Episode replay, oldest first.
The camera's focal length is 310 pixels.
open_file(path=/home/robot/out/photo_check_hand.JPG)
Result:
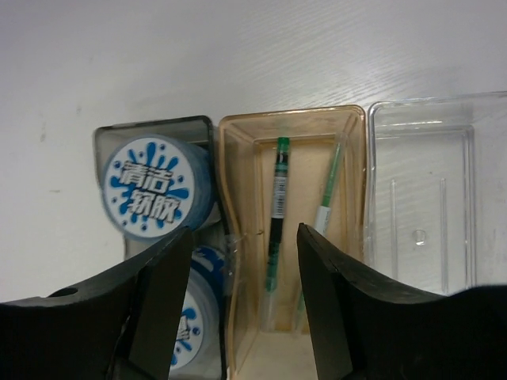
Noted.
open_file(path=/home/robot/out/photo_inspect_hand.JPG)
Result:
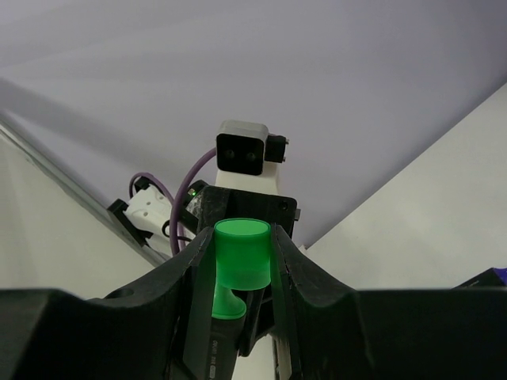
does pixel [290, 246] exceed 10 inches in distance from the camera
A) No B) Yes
A
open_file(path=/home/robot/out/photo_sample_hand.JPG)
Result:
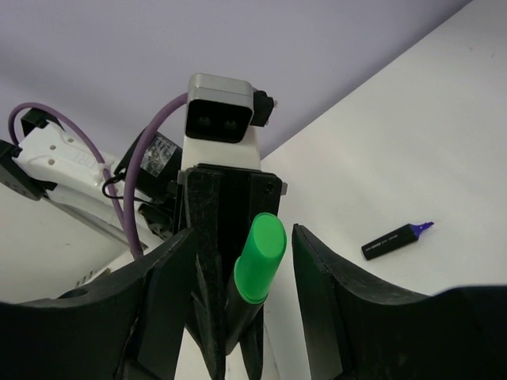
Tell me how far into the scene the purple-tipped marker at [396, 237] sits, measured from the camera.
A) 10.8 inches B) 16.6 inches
B
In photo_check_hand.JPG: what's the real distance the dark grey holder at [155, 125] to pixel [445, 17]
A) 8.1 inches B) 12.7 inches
A
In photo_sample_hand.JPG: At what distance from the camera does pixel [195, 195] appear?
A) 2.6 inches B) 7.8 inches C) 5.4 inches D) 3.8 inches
B
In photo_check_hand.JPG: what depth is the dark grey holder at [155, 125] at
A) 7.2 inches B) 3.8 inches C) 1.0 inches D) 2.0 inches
A
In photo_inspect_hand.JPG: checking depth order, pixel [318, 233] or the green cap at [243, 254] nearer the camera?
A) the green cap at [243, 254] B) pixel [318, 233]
A
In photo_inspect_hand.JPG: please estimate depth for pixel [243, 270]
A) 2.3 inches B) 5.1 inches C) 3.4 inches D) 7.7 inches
B
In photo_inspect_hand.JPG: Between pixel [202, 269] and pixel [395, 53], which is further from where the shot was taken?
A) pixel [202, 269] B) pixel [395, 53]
B
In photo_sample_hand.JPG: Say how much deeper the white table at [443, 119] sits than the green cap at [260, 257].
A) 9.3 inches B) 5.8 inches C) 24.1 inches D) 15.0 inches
D
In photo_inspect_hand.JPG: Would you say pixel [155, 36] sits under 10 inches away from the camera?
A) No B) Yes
A
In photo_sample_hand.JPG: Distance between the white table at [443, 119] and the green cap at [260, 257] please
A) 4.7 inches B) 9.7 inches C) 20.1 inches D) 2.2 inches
C
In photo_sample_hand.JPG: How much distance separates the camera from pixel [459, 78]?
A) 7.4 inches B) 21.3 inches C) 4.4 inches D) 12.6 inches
B
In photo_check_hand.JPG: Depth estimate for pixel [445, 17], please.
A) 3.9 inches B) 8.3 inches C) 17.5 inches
B
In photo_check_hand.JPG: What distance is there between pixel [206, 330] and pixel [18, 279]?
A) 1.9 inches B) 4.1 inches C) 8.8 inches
C
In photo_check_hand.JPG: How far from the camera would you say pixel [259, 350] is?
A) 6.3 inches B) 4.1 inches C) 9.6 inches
C
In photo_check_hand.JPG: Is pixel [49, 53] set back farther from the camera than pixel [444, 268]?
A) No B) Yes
B
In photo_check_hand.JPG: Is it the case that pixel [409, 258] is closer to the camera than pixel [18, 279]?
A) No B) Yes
B
